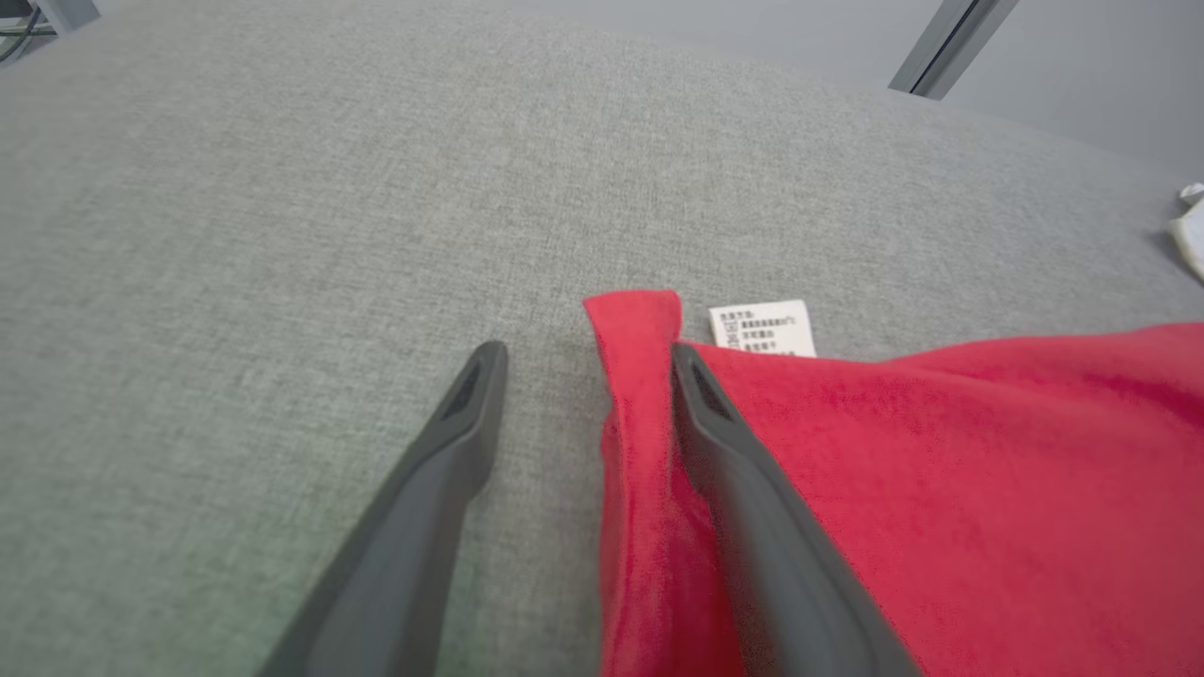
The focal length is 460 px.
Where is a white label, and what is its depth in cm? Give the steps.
Location: (763, 327)
Opposite edges: (713, 336), (811, 327)
Size in pixels = sqrt((811 - 713)^2 + (336 - 327)^2) = 98 px
Actual size: about 2.7 cm
Depth = focal length * actual size / size in pixels = 460 * 2.7 / 98 = 12.7 cm
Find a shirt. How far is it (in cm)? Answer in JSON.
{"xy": [940, 470], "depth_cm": 10.3}
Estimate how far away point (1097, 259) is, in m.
0.168
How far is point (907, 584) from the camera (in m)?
0.090
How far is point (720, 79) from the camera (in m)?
0.215
